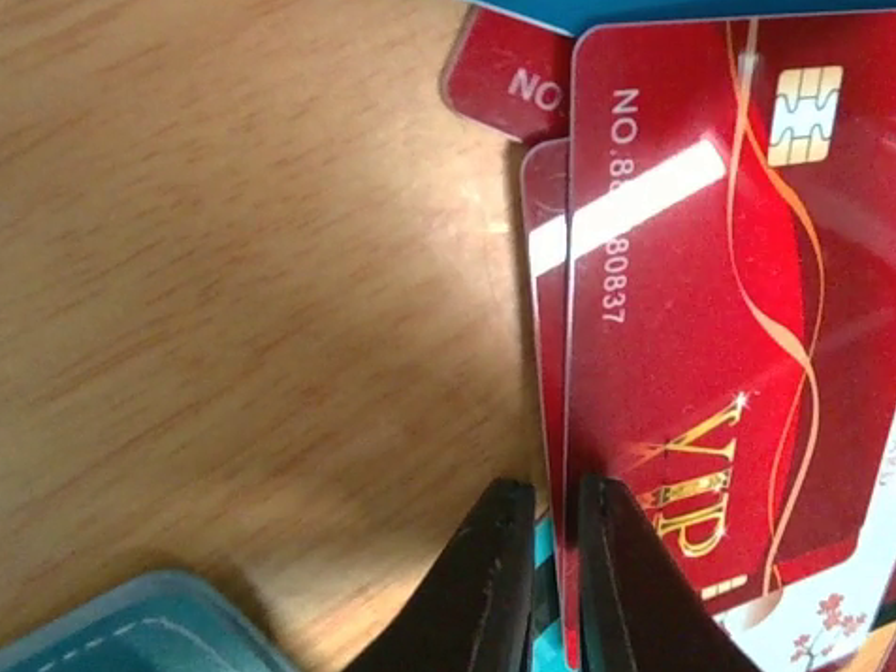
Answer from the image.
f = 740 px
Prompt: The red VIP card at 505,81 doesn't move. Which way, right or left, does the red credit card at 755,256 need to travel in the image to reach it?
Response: left

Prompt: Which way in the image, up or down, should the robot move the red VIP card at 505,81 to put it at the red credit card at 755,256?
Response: down

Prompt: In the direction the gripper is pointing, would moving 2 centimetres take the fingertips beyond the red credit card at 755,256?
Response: yes

